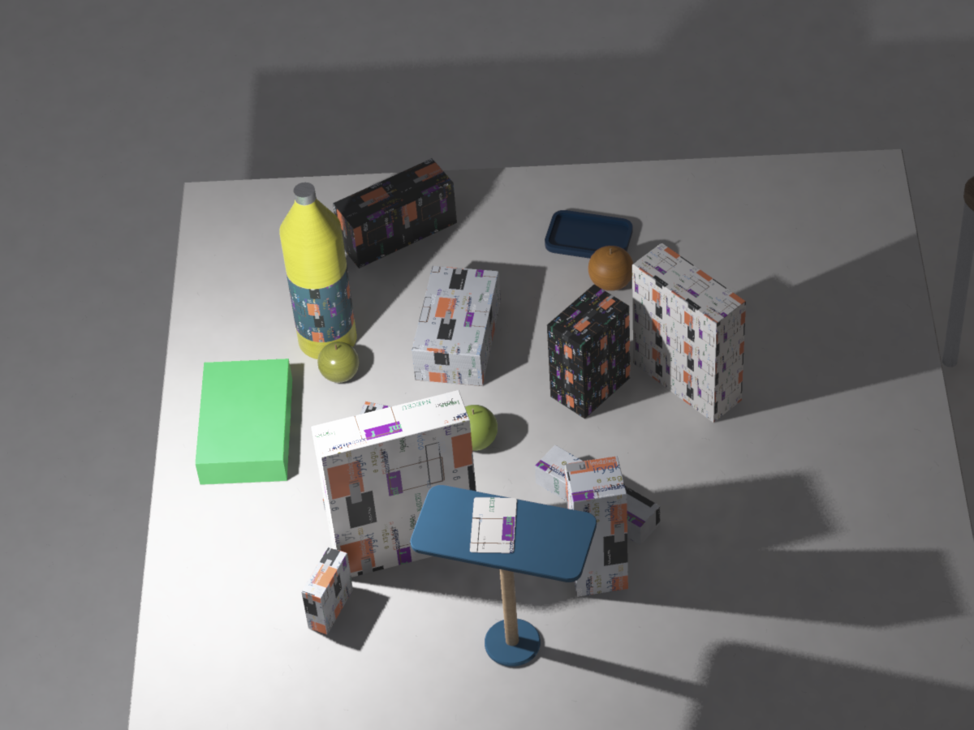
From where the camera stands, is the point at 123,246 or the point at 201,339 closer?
the point at 201,339

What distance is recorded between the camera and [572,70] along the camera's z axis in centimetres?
506.4

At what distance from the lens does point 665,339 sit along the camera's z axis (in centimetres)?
334.0

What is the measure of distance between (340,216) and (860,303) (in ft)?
2.60

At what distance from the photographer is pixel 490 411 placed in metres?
3.34

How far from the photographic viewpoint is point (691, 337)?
3282mm

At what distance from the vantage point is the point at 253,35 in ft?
17.04

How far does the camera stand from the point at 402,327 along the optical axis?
11.561 ft

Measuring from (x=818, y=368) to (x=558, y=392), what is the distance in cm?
38.3

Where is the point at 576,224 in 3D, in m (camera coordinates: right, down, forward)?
(0.139, -0.218, 3.642)

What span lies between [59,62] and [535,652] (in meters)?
2.51

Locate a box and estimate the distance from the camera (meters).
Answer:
[327,590], 3.117 meters

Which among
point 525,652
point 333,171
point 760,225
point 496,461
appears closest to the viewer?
point 525,652

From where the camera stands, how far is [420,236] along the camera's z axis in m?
3.64

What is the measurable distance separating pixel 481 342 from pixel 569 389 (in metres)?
0.15

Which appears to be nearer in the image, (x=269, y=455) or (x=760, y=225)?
(x=269, y=455)

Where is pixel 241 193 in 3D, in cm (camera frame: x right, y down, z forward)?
(-38.9, -27.2, 373.1)

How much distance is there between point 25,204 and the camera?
16.012ft

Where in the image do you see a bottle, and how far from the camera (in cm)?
(316,273), 334.9 cm
